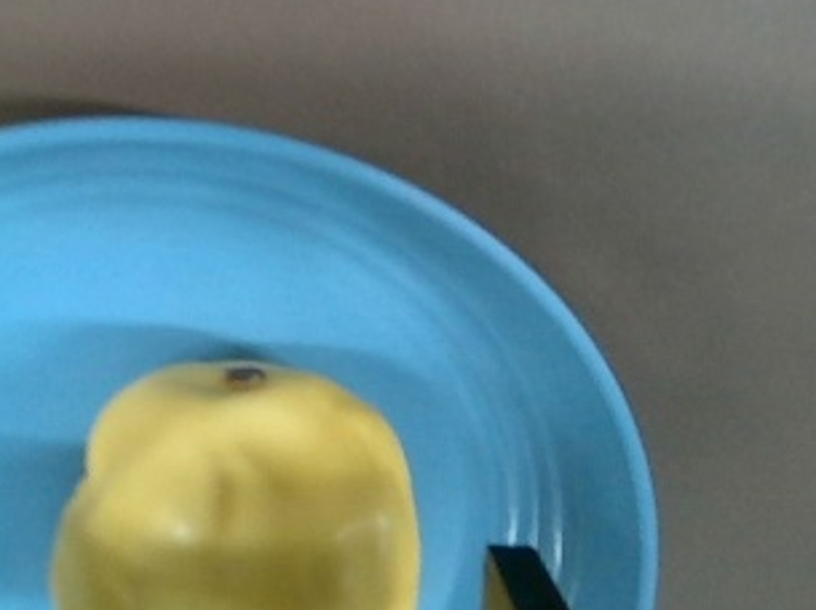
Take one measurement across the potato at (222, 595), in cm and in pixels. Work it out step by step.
Real size ≈ 5.8 cm
Edges: (54, 595), (418, 595)
Size in pixels = 418 − 54 = 364 px
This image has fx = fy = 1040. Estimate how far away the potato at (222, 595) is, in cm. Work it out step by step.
Depth = focal length × real size / size in pixels = 1040 × 5.8 / 364 = 16.6 cm
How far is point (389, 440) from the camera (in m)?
0.177
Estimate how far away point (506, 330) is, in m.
0.186
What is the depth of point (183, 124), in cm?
17.1
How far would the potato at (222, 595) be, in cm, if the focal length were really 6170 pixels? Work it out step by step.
Depth = focal length × real size / size in pixels = 6170 × 5.8 / 364 = 98.3 cm
